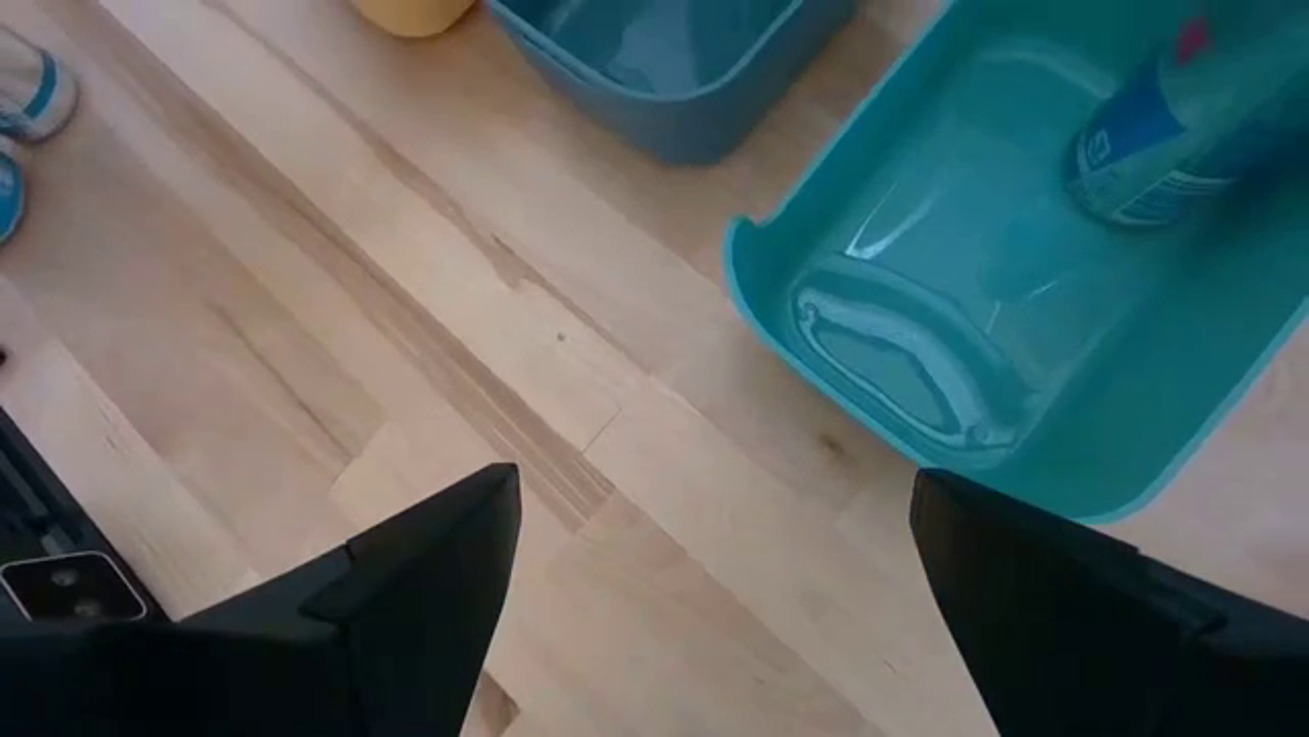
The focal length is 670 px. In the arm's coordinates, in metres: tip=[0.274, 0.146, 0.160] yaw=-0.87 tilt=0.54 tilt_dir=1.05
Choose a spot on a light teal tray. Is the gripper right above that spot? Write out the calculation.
Light teal tray: at (1044, 344)
Going straight down, the gripper lands at: (762, 476)
Offset right in the picture ≈ 0.112 m
Offset up in the picture ≈ 0.052 m
Picture right, in the arm's axes = (cos(yaw), sin(yaw)) = (cos(-0.87), sin(-0.87)) = (0.645, -0.764)
Picture up, in the arm's axes = (-sin(yaw), cos(yaw)) = (0.764, 0.645)
Move = offset right × picture right + offset up × picture up = 0.112 × (0.645, -0.764) + 0.052 × (0.764, 0.645) = (0.112, -0.052) m
Goal = tip + move = (0.274, 0.146) + (0.112, -0.052) = (0.386, 0.094) m
Length of the move = √(0.112² + (-0.052)²) = 0.123 m
Lined up (within 0.02 m)? 0.123 ≥ 0.02, so no
